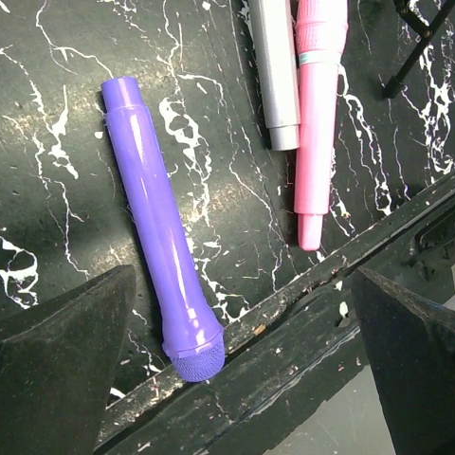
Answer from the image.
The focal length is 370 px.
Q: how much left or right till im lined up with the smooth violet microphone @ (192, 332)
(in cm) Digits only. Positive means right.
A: -4.0
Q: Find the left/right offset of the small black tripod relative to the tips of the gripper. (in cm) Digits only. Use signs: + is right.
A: 17.0
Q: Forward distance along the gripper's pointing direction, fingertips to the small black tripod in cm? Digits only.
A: 28.4
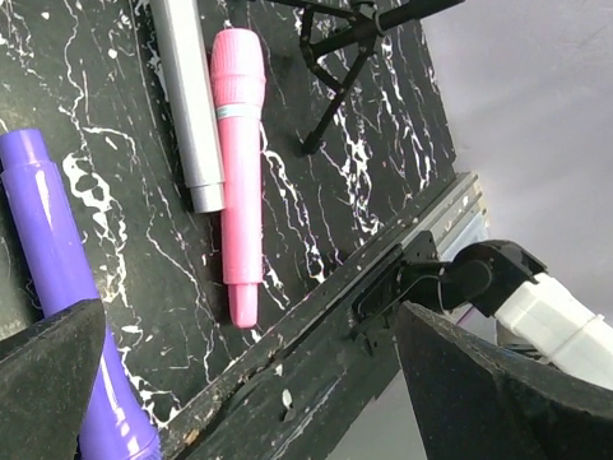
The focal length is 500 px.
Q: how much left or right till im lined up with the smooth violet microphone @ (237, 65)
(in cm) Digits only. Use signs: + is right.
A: -1.3
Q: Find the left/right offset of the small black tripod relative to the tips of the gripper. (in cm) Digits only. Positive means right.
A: 9.7
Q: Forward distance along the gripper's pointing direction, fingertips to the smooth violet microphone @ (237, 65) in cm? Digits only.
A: 27.6
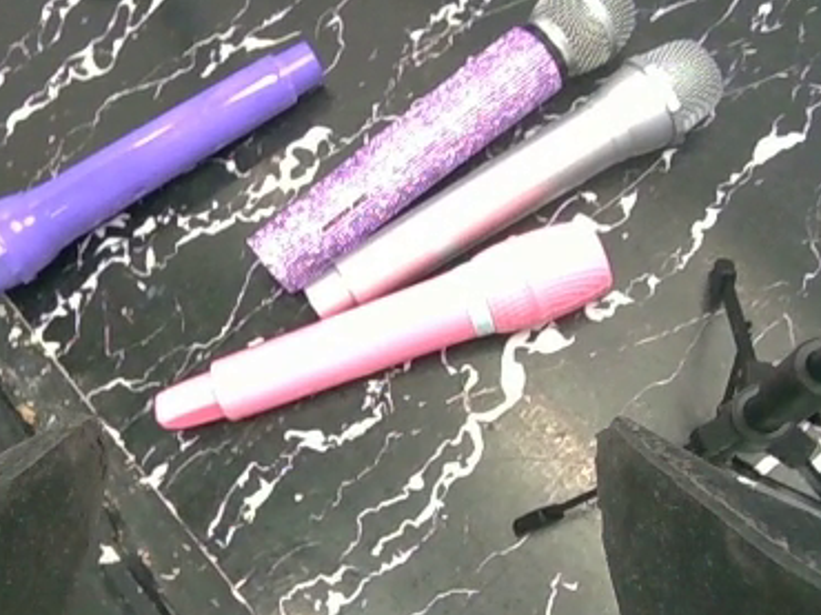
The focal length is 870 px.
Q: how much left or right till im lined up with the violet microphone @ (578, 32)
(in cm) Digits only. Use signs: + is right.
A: 11.5
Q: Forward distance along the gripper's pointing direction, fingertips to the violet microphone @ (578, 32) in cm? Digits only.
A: 32.0
